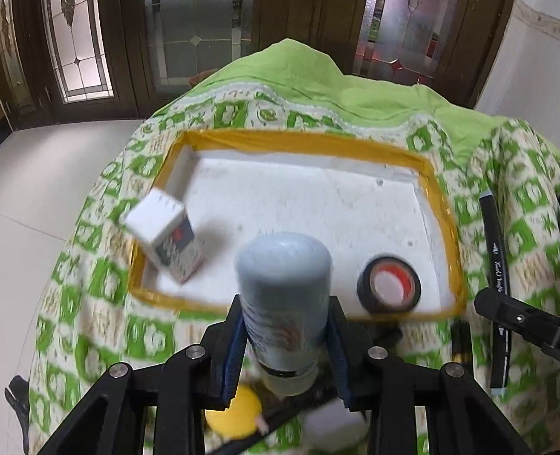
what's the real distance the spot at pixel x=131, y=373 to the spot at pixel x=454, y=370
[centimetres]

about 10.1cm

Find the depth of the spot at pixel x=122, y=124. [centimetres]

about 120.6cm

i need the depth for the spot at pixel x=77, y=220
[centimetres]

about 24.2cm

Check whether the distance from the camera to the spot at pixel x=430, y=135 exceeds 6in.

yes

